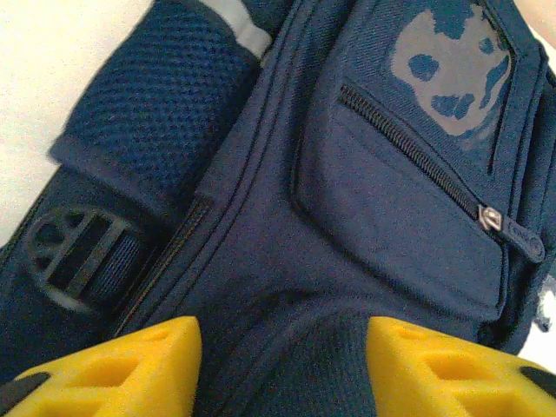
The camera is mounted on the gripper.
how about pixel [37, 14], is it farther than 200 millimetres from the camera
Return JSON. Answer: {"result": false}
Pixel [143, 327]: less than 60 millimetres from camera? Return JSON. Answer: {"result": false}
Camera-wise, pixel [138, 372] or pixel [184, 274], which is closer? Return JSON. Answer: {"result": "pixel [138, 372]"}
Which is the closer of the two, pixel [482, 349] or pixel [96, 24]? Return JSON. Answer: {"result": "pixel [482, 349]"}
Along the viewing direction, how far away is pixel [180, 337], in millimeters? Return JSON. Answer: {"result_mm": 80}
